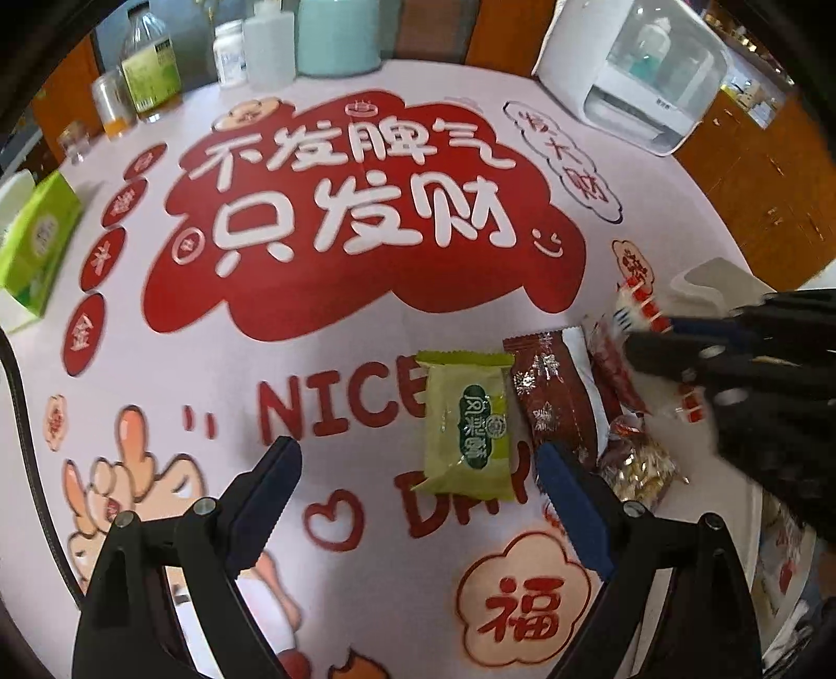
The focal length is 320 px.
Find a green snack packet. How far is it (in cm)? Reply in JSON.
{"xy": [468, 446], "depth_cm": 13.5}
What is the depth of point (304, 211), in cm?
18.9
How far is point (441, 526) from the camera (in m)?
0.14
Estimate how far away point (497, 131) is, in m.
0.27
